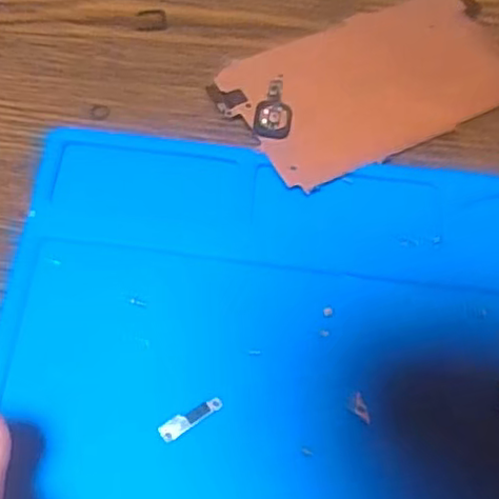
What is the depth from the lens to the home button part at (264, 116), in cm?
23.1
